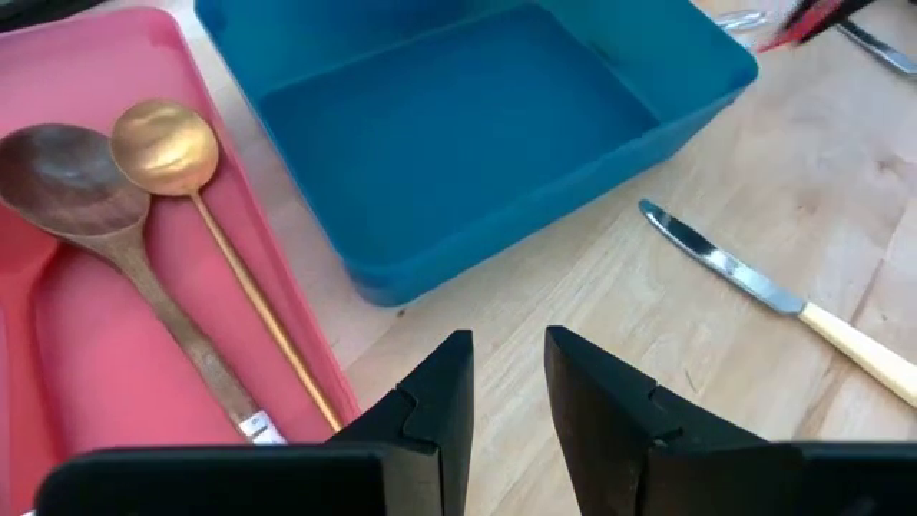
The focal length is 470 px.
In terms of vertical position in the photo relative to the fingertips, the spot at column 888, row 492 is further down.
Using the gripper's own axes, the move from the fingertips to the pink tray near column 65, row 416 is 18.3 centimetres to the left, 7.6 centimetres down and 6.8 centimetres forward.
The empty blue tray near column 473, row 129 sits 21.7 centimetres from the gripper's fingertips.
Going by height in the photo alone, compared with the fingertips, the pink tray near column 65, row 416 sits lower.
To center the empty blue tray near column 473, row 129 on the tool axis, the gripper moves 0.4 centimetres to the left and 3.4 centimetres up.
